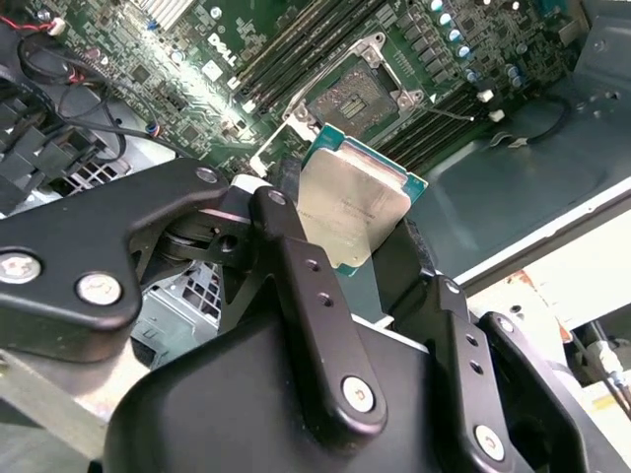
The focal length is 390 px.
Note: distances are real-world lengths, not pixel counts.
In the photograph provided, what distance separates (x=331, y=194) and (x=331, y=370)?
0.285 feet

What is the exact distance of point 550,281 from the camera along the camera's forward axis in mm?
456

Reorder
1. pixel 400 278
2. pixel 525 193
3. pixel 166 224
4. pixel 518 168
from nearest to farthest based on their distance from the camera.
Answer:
pixel 166 224, pixel 400 278, pixel 525 193, pixel 518 168

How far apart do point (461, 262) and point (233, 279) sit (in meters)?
0.18

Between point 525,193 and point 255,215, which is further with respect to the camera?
point 525,193

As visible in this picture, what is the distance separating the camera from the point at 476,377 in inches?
3.20

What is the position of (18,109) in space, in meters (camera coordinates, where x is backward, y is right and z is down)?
(-0.258, -0.197, -0.083)

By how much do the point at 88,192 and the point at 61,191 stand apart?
10.64 inches

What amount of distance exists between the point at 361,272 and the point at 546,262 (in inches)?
10.13

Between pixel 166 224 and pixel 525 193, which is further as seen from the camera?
pixel 525 193

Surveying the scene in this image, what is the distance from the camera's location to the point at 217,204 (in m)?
0.10

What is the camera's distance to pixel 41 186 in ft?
0.94

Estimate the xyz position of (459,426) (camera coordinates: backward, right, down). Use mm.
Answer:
(-68, 25, 33)

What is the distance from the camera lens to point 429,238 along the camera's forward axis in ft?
0.96

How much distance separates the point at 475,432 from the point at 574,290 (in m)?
0.49

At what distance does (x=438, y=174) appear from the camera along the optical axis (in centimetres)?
35.0

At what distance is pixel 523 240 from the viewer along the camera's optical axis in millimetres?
222

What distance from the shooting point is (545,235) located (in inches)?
8.58

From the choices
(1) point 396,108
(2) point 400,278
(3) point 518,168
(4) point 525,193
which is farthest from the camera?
(1) point 396,108

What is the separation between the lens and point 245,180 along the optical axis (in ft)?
0.40

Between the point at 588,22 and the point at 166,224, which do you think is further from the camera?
the point at 588,22

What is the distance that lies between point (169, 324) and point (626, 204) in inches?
13.51

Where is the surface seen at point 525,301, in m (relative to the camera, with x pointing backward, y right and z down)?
(-0.435, 0.237, 0.075)
